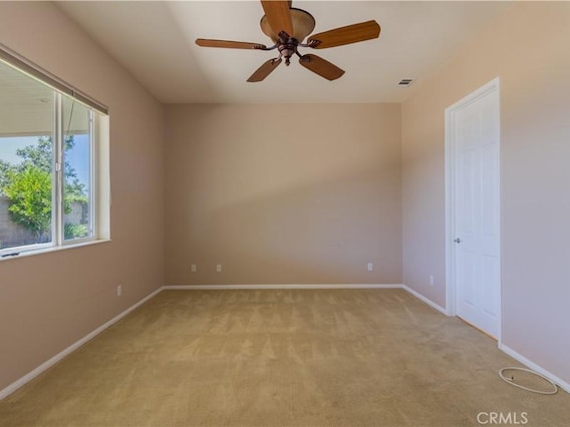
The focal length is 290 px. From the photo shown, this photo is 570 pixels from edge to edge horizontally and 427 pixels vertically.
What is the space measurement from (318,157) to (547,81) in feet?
9.29

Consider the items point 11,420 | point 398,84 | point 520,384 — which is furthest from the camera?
point 398,84

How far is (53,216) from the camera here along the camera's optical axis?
7.89 ft

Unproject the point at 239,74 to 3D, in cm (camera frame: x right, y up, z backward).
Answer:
(-56, 169, -352)

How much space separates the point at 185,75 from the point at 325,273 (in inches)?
133

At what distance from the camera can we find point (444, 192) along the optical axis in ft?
11.3

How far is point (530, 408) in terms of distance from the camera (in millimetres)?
1783

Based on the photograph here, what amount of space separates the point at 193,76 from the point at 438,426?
3.99 meters

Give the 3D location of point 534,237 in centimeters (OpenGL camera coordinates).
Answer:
(185, -18, -219)

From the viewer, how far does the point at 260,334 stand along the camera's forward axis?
9.28ft

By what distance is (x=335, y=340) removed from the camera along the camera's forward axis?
8.87ft

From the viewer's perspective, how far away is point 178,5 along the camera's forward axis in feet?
7.60

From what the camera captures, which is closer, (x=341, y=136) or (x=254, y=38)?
(x=254, y=38)

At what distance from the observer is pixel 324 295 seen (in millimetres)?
4185

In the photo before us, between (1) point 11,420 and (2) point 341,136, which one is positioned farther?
(2) point 341,136

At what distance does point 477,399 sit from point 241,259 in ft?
10.9

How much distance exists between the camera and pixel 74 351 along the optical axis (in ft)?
8.04

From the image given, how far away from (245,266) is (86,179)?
96.0 inches

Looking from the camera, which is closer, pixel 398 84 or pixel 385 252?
pixel 398 84

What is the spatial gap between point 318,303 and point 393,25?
10.3 feet

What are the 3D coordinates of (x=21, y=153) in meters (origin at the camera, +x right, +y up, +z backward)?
(-1.93, 0.44, -2.10)

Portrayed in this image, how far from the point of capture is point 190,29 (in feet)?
8.61

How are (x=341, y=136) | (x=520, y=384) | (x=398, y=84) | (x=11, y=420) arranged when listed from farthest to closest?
1. (x=341, y=136)
2. (x=398, y=84)
3. (x=520, y=384)
4. (x=11, y=420)
